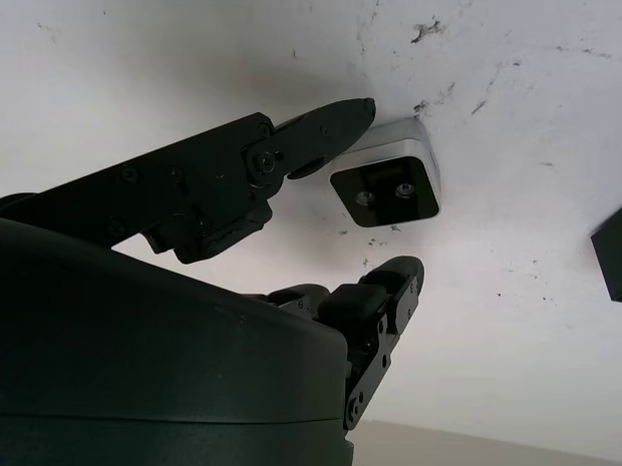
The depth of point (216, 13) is 5.5 inches.
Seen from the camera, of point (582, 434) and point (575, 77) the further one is point (582, 434).
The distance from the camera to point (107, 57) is 6.3 inches.
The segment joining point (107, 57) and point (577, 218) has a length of 8.9 inches.
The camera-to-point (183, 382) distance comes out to 2.4 inches.
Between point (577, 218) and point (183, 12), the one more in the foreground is point (183, 12).
